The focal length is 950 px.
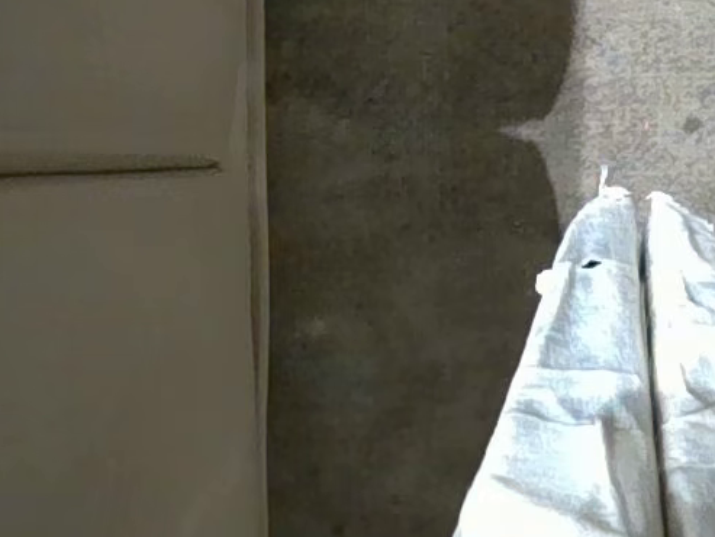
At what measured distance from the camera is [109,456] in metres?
0.28

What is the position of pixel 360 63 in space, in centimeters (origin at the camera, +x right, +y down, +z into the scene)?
(0.4, -11.5, 53.9)

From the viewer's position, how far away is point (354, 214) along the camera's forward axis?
0.55 metres

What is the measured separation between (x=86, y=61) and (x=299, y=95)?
295 millimetres

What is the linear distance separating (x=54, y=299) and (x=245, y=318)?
138mm

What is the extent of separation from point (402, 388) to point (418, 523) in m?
0.08

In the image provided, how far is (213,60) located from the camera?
1.142 feet

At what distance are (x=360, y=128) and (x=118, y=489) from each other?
305mm

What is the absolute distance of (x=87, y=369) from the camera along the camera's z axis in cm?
26.9

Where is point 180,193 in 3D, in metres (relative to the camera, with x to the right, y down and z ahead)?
(-0.057, -0.025, 0.336)

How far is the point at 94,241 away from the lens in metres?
0.28

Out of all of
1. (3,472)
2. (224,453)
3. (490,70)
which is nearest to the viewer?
(3,472)

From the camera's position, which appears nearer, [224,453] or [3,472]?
[3,472]

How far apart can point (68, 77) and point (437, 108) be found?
304mm

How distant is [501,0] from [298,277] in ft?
0.64

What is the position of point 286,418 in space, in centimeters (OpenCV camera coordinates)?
(-3.9, 8.9, 57.3)

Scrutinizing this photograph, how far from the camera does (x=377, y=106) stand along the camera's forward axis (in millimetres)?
540

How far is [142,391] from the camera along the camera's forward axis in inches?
11.76

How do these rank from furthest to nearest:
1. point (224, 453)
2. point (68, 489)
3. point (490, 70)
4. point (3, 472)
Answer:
point (490, 70), point (224, 453), point (68, 489), point (3, 472)

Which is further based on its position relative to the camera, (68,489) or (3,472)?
(68,489)

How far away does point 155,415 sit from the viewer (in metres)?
0.31

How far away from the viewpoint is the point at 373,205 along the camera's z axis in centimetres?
54.6

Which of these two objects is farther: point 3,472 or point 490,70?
point 490,70
